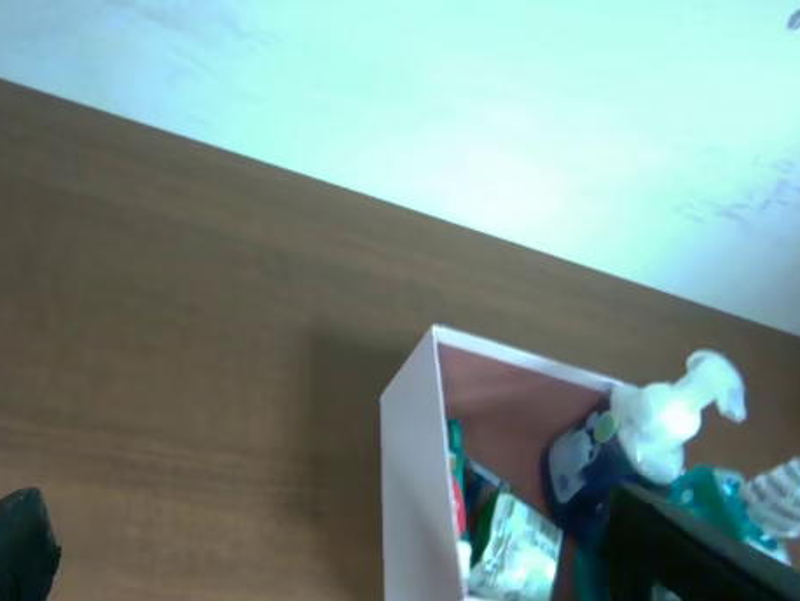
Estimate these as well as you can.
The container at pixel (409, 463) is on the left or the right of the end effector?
right
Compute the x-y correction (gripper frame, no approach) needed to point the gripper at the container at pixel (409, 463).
right 5.1 cm, down 18.0 cm
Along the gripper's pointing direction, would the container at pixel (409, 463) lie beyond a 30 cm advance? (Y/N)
N
